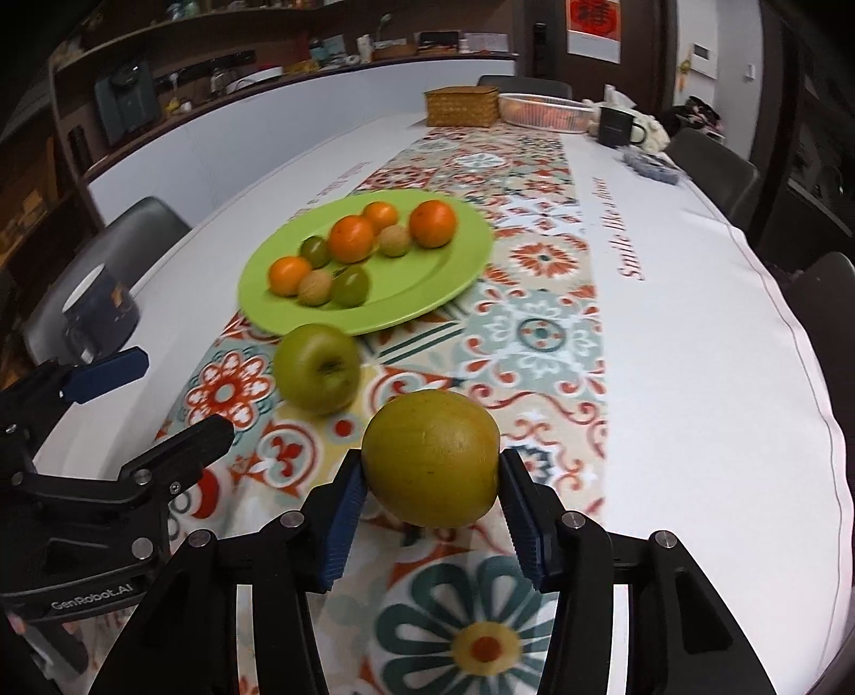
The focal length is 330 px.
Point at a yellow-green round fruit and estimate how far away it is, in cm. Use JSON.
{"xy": [433, 457], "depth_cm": 9.3}
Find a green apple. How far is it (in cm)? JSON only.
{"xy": [318, 369], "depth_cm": 15.8}
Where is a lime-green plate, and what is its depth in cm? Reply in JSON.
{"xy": [428, 284], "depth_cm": 22.9}
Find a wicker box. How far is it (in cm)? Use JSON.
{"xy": [463, 107], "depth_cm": 60.1}
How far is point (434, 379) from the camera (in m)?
0.194
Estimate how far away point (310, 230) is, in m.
0.303
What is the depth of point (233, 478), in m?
0.162
